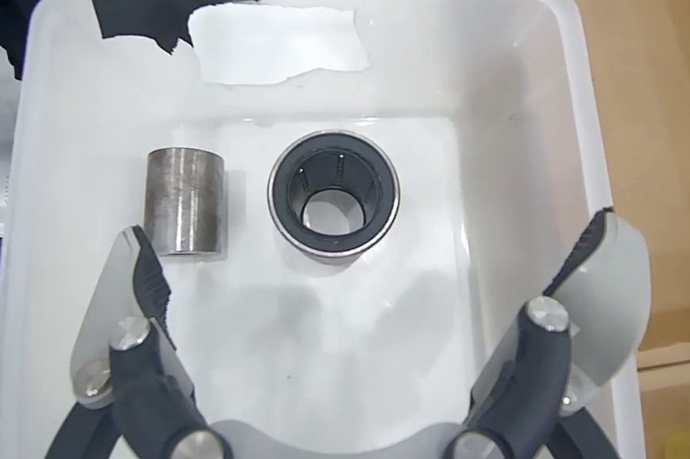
The actual length of the steel sleeve is close to 0.052 m.
A string stretched from the black bearing @ (332,207) to the steel sleeve @ (185,203) would measure 0.077 m.
The picture puts the steel sleeve at a depth of 0.178 m.
